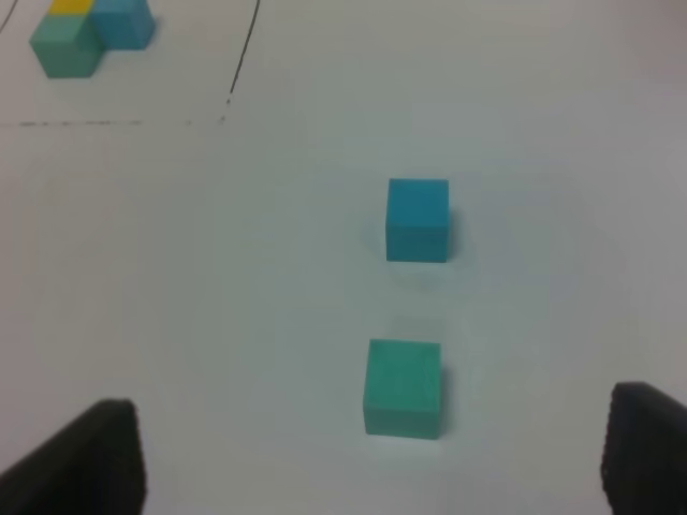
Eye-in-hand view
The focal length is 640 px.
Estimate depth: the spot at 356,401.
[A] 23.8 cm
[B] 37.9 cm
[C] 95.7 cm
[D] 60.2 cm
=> B
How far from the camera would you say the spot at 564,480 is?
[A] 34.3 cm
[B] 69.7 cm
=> A
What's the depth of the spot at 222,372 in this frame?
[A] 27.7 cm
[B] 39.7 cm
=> B
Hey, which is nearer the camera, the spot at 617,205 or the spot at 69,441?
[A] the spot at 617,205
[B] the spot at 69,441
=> B
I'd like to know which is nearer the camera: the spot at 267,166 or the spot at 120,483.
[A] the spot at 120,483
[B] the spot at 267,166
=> A
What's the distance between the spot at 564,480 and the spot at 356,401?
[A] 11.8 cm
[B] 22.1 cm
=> A
